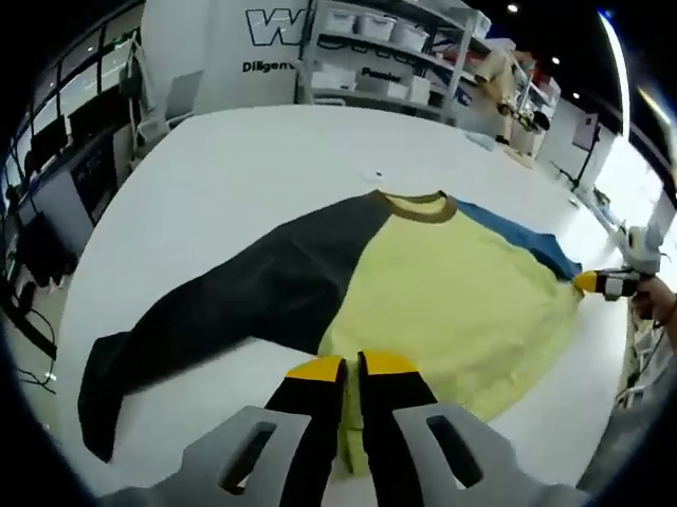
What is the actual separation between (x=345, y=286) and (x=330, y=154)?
29.2 cm

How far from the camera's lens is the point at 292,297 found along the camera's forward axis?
0.564 ft

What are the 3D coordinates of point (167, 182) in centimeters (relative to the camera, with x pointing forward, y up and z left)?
(27.7, 12.3, 30.0)

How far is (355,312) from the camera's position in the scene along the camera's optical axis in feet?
0.563

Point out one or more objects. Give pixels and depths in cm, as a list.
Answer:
- dark sleeve [212,317]: 14.5 cm
- white table [212,180]: 28.9 cm
- garment [444,306]: 18.9 cm

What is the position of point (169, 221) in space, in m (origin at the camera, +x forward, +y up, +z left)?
(0.219, 0.043, 0.223)

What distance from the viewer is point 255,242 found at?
0.681 feet

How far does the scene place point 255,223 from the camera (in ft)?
0.770

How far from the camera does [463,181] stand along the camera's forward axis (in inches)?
16.17

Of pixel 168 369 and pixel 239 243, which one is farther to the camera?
pixel 239 243

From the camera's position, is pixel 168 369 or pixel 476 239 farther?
pixel 476 239

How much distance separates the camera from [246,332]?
15.0 cm

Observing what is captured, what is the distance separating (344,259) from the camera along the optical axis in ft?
0.690

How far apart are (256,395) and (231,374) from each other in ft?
0.080

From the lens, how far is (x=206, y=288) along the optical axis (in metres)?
0.161

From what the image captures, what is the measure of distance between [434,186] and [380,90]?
197.7 cm

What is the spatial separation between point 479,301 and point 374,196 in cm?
18.7

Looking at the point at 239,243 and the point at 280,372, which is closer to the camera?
the point at 280,372
